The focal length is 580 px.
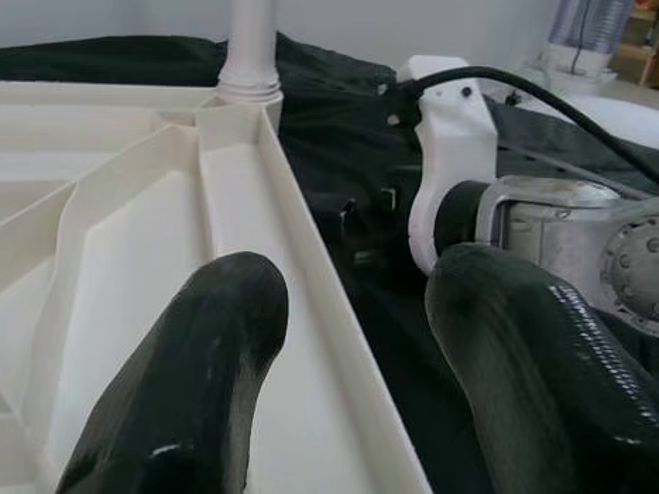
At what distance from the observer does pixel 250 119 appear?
1.251 feet

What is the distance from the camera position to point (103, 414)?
0.208 ft

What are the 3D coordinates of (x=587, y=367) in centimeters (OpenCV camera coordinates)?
(2.8, 1.3, 6.4)

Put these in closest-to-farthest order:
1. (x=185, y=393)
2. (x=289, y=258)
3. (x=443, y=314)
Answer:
(x=185, y=393) < (x=443, y=314) < (x=289, y=258)

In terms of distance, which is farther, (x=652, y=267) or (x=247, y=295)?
(x=652, y=267)

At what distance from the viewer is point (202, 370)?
63 mm

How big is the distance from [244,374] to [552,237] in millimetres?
214

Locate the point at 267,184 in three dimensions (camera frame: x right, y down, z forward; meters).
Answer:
(-0.036, -0.036, 0.333)

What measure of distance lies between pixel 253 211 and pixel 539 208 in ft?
0.464

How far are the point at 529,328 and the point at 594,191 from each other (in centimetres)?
21.2

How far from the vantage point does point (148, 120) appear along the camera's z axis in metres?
0.367

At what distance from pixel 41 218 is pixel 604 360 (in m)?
0.251

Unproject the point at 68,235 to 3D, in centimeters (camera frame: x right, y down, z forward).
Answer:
(-12.1, -0.6, 26.3)

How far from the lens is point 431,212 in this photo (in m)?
0.293

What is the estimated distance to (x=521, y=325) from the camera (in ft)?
0.231

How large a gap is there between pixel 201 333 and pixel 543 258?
220mm

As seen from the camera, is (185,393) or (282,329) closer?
(185,393)

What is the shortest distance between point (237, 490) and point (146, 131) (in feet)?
1.092

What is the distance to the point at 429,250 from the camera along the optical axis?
0.969 ft

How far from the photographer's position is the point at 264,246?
0.281m

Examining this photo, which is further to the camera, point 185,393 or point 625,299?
point 625,299

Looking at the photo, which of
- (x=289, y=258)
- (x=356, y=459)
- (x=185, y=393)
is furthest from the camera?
(x=289, y=258)

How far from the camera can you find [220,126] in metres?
0.368
